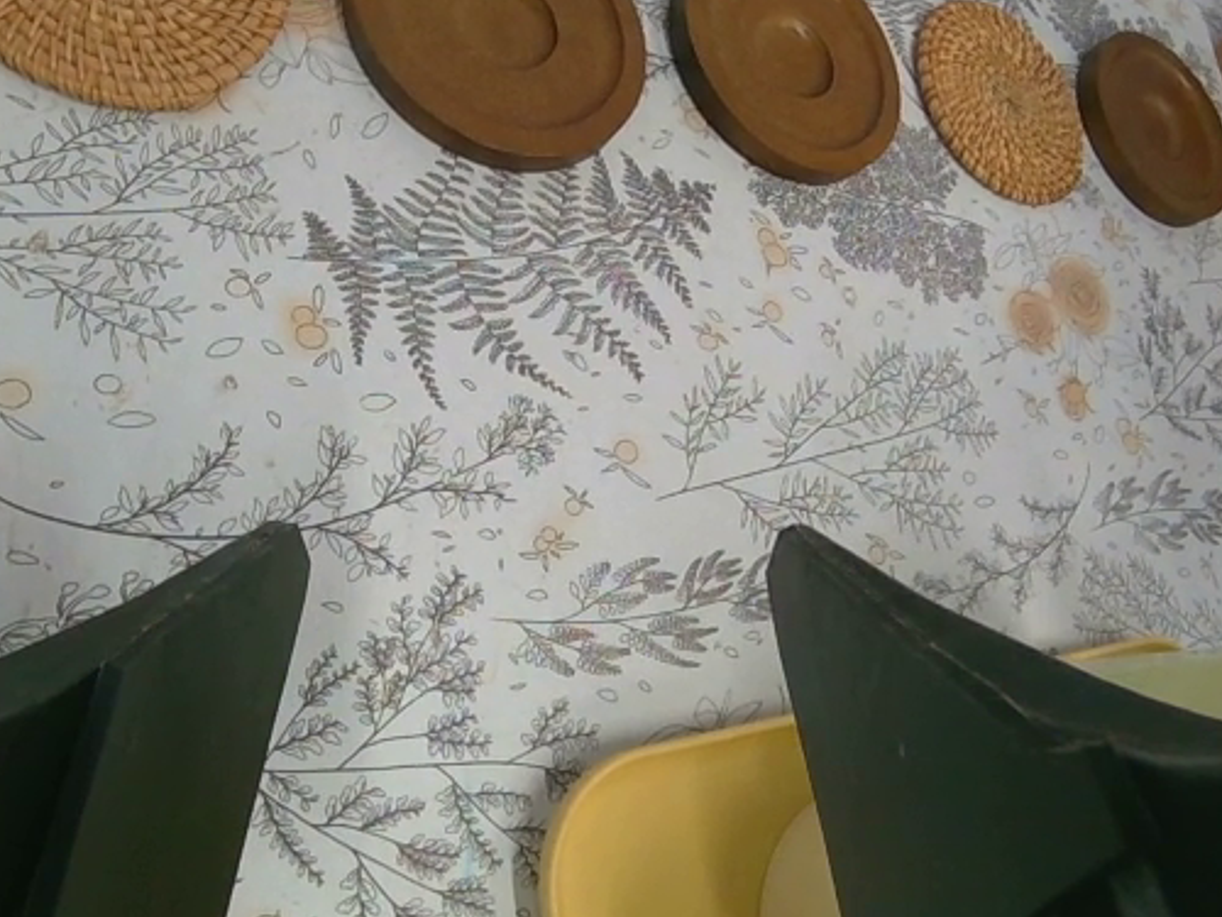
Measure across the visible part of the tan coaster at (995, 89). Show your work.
Actual size ≈ 10.5 cm
Edge pixels: (941, 8), (1060, 196)
Apparent size = √((1060 − 941)² + (196 − 8)²) = 222 px
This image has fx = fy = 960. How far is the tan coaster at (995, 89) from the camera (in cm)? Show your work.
Depth = focal length × actual size ÷ apparent size = 960 × 10.5 ÷ 222 = 45.4 cm
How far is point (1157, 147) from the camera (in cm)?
49.0
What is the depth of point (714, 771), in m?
0.289
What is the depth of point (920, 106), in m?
0.424
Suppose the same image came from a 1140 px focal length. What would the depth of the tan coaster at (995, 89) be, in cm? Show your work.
Depth = focal length × actual size ÷ apparent size = 1140 × 10.5 ÷ 222 = 53.9 cm
